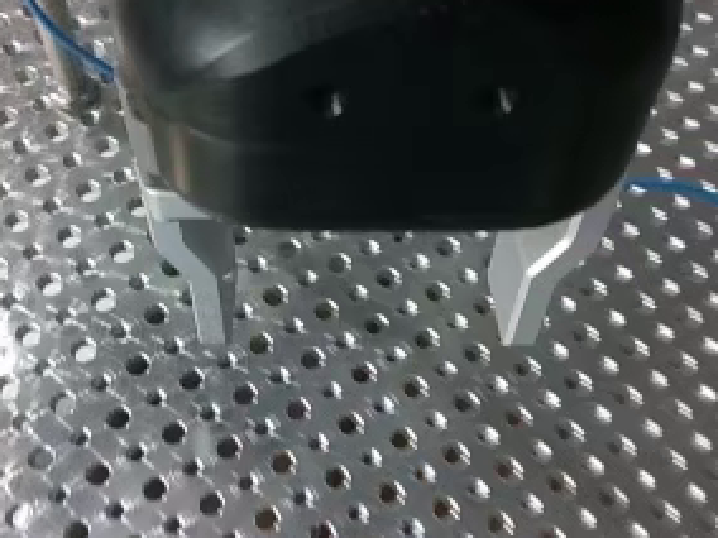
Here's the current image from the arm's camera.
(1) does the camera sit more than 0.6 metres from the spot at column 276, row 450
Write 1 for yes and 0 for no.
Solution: 0
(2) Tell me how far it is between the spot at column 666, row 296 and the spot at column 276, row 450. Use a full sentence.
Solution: As the crow flies, the spot at column 666, row 296 to the spot at column 276, row 450 is 0.168 metres.
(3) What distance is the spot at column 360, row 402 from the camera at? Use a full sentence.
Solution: The spot at column 360, row 402 sits 0.282 metres from the camera.
